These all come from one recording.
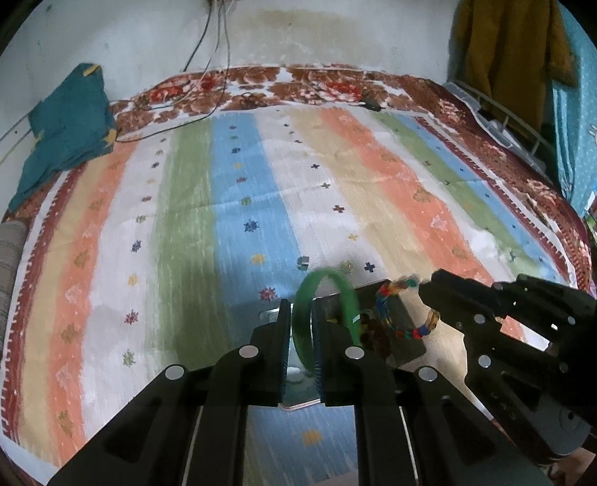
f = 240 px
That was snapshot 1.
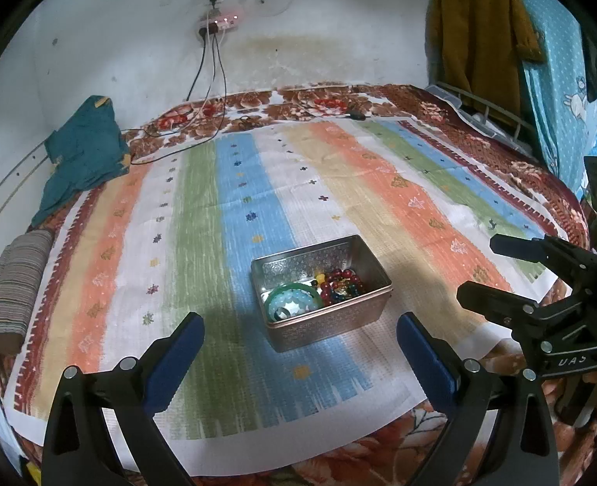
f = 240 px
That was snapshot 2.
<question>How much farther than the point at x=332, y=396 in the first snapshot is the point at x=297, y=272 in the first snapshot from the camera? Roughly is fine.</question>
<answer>25 centimetres</answer>
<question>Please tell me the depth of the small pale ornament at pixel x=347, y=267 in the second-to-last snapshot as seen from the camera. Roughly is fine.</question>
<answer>32 centimetres</answer>
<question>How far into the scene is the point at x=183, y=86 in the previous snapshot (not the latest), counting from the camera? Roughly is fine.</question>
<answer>70 centimetres</answer>
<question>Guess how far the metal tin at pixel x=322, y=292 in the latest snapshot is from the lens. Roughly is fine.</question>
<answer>31 centimetres</answer>
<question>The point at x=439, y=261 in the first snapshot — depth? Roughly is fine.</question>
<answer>34 centimetres</answer>
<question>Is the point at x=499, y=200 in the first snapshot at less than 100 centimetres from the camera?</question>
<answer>yes</answer>
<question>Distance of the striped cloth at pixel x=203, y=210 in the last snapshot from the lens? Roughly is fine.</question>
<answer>45 centimetres</answer>
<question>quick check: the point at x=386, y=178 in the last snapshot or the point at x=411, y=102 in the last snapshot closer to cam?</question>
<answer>the point at x=386, y=178 in the last snapshot</answer>
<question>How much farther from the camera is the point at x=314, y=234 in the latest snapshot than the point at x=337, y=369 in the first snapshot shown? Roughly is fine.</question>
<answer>32 centimetres</answer>
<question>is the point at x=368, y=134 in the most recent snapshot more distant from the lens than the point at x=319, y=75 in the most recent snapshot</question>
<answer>no</answer>
